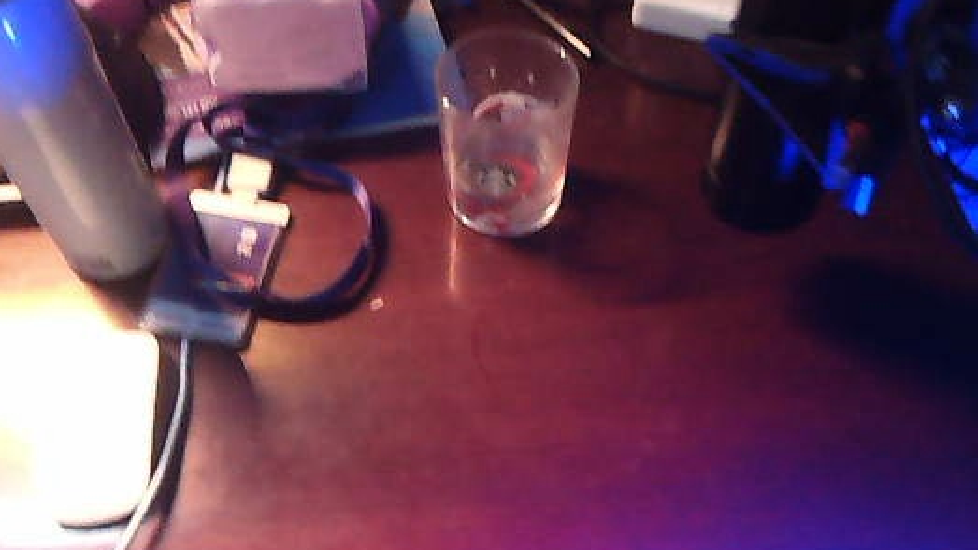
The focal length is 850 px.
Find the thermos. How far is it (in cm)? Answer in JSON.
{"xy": [760, 144], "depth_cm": 41.2}
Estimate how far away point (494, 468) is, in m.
0.447
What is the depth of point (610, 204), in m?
0.543
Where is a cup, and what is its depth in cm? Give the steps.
Position in the image: (505, 130)
Edges: (507, 25), (507, 236)
Span in the image = 236 - 25 = 211 px
True span ≈ 11.8 cm
Depth = focal length × true span / span in the image = 850 × 11.8 / 211 = 47.5 cm
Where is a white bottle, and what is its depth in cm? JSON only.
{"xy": [43, 130], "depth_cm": 40.3}
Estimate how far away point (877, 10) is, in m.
0.355
